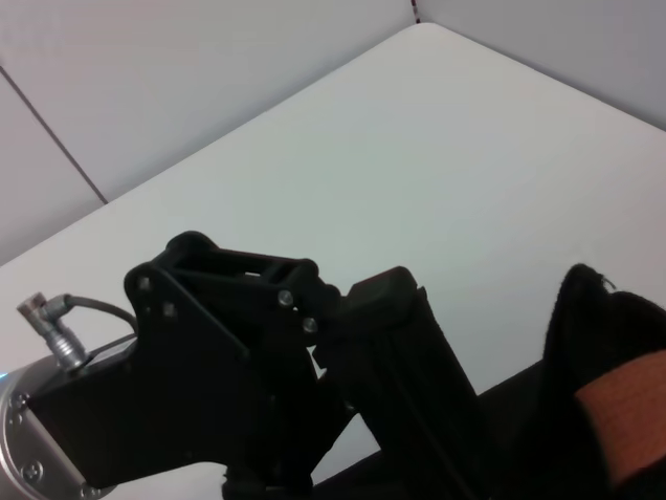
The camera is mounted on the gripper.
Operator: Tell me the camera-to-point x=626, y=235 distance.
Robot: 42.8 centimetres
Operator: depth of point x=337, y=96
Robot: 66.8 centimetres
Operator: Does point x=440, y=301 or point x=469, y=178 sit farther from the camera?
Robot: point x=469, y=178
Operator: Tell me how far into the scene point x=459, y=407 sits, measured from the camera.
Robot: 17.5 centimetres
